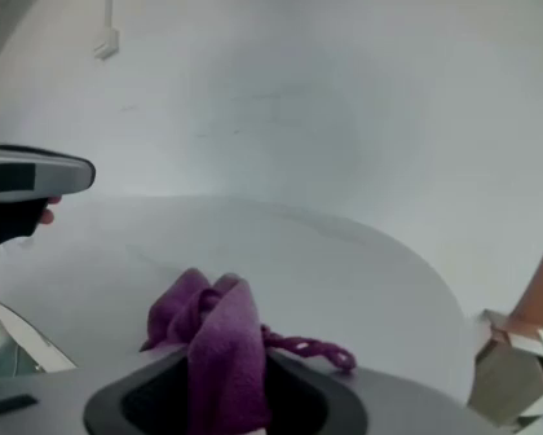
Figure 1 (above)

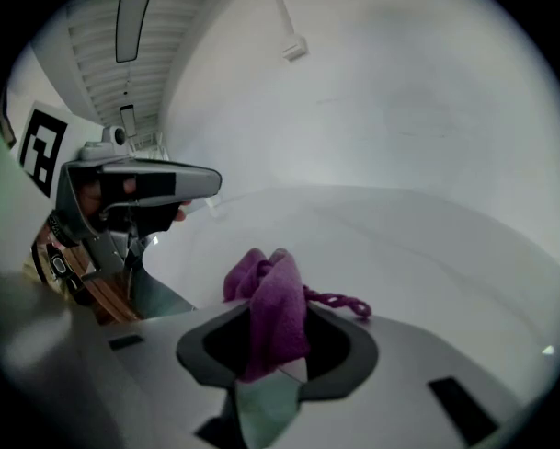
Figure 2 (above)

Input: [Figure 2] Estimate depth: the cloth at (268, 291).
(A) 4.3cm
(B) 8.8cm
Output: (B) 8.8cm
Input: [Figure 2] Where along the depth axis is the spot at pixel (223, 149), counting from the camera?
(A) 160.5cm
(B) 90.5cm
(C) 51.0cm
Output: (B) 90.5cm
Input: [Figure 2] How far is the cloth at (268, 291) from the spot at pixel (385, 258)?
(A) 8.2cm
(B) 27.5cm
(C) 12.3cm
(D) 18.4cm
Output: (D) 18.4cm
